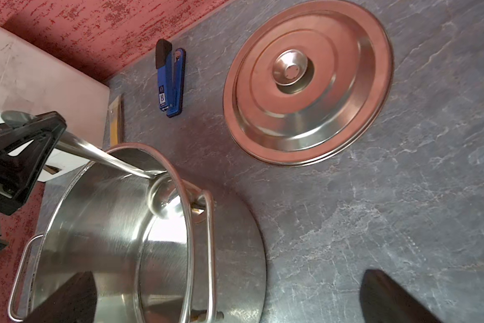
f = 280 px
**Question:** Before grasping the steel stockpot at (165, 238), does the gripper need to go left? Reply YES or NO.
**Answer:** YES.

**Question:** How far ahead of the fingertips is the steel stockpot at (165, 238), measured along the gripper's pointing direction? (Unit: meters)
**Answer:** 0.283 meters.

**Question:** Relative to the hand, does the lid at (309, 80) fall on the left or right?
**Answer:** Right.

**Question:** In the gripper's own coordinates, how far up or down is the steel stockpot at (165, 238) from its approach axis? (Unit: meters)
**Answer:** Down 0.280 meters.

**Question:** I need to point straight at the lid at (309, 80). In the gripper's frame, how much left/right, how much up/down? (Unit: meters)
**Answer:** Right 0.120 meters, down 0.039 meters.

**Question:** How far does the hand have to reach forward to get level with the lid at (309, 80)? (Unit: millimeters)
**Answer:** 333 millimeters.

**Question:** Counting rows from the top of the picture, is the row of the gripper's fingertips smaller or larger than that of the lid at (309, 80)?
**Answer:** Larger.

